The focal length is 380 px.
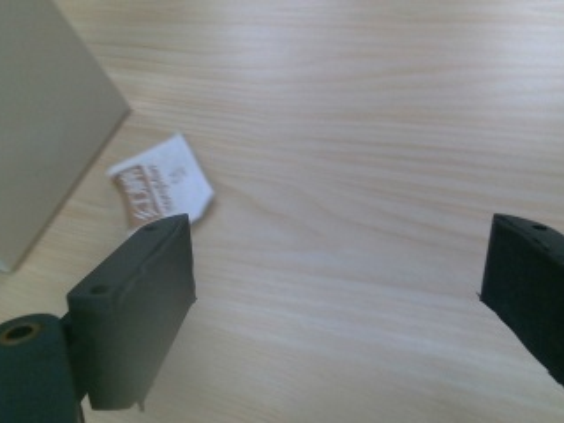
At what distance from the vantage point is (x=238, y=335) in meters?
0.169

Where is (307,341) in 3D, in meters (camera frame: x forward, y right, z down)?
(0.161, 0.011, 0.055)

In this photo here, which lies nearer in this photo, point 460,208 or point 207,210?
point 460,208

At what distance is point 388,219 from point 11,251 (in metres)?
0.196

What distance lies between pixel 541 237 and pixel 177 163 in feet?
0.641

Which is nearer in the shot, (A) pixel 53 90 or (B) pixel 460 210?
(B) pixel 460 210

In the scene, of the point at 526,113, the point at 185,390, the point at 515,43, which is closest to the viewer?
the point at 185,390

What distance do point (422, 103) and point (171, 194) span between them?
0.152 meters

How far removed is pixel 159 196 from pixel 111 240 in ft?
0.113

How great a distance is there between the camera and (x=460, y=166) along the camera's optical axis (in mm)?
188

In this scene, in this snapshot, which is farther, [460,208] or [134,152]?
[134,152]

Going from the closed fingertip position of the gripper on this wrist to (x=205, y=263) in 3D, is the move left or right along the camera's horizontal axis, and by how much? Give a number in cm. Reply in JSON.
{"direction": "left", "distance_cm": 5.3}

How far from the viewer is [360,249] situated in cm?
17.7

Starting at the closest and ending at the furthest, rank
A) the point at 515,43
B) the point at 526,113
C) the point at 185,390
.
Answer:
the point at 185,390, the point at 526,113, the point at 515,43

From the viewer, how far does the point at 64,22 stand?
214 millimetres

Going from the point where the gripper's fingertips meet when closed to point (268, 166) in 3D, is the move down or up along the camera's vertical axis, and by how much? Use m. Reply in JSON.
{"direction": "up", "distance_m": 0.032}

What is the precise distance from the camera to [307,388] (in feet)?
0.497

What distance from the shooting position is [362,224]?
0.183 meters

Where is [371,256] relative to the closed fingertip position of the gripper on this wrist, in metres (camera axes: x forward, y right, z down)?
(0.063, 0.026, 0.014)

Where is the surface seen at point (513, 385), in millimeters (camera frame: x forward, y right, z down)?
(136, 86, 65)

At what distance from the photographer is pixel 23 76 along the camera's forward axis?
20.0 centimetres

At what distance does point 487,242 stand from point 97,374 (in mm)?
158

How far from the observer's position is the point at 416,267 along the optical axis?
0.167 m

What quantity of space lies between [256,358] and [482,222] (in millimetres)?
117

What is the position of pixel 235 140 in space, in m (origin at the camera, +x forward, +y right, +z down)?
(0.232, -0.028, -0.043)

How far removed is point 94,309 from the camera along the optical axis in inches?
2.58

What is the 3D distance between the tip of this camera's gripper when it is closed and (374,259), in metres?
0.069
